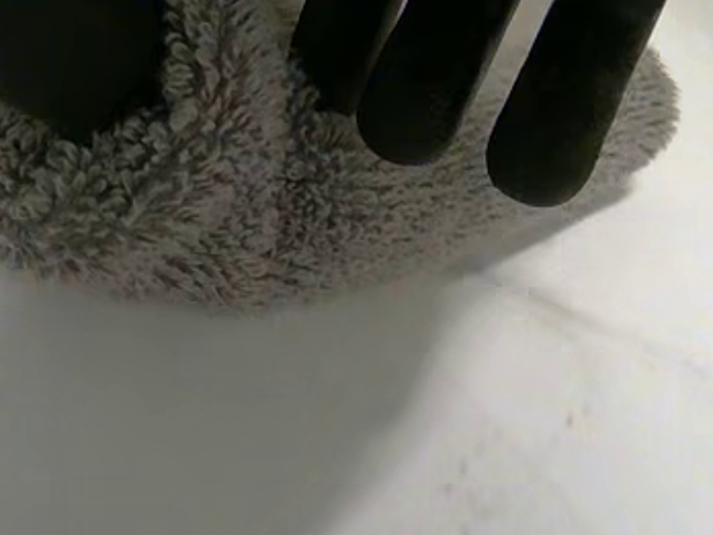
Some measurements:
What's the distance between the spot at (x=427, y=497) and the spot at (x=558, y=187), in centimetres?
around 5.3cm

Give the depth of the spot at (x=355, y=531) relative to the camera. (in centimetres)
around 12.2cm

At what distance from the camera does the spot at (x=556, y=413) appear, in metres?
around 0.164m

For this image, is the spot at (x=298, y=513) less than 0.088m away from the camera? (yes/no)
no

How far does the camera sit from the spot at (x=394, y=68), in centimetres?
around 12.2cm

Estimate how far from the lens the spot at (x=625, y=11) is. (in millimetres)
around 113mm

